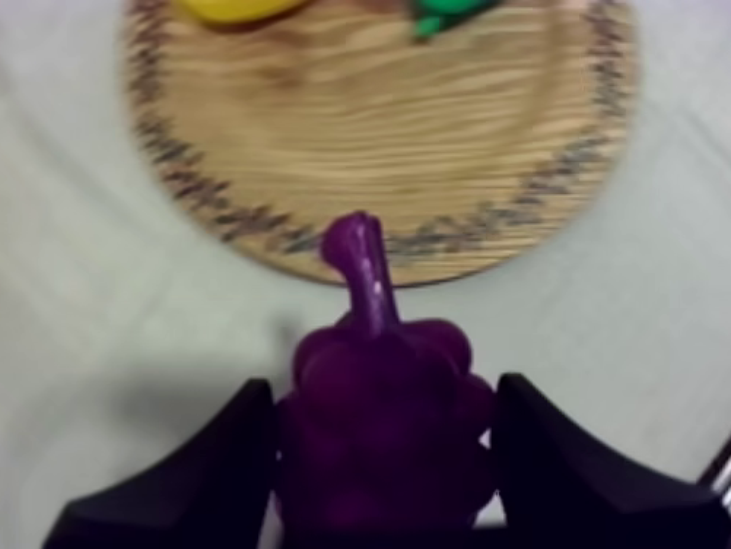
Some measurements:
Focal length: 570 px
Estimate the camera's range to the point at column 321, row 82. Its depth is about 0.321 m.
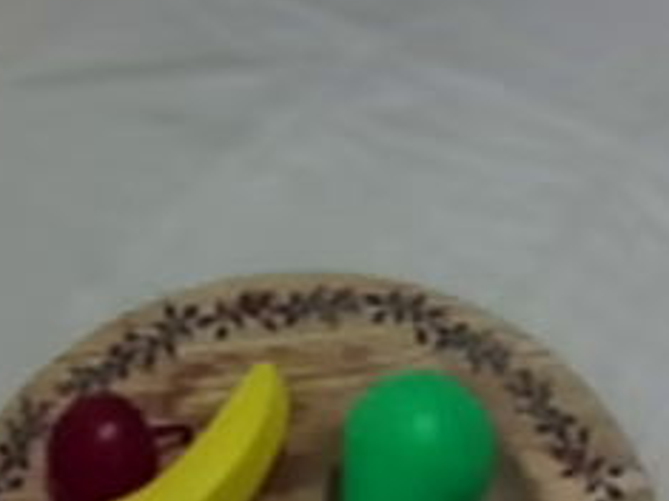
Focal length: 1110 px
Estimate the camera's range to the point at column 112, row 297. Its depth is about 0.577 m.
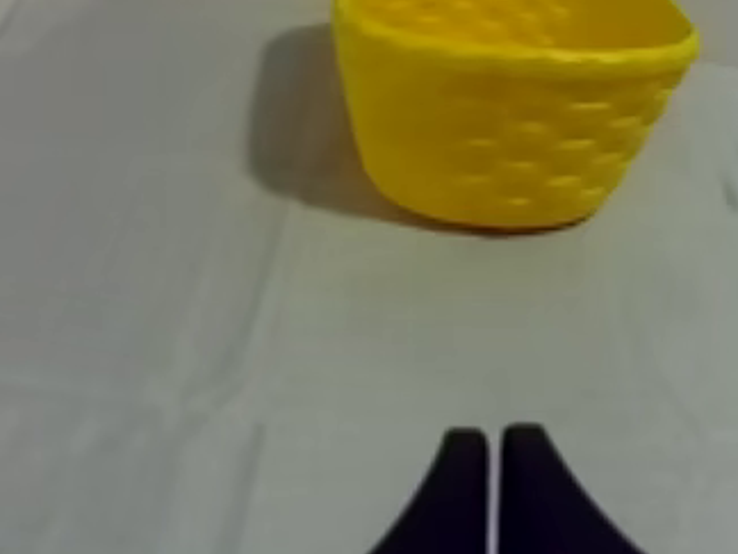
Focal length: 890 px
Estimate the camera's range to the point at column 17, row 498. Its depth is about 0.320 m.
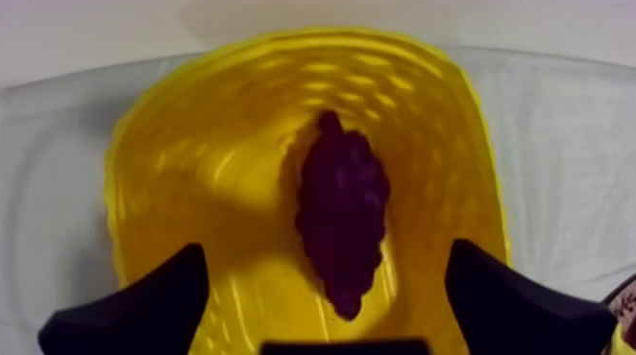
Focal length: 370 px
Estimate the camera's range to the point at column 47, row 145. Its depth is about 0.279 m.
